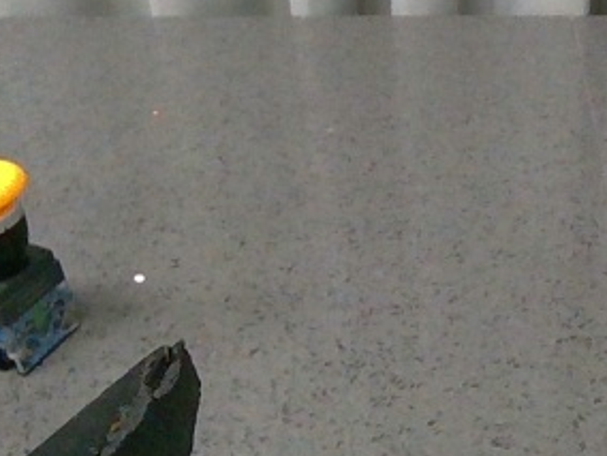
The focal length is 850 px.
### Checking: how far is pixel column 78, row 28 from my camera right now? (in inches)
26.8 in.

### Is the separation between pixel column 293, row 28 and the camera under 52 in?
Yes.

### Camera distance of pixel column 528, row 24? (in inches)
24.4 in.

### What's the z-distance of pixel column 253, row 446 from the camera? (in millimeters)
309 mm.

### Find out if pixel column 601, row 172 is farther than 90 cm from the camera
No.

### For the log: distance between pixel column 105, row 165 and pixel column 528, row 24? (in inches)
12.9 in.

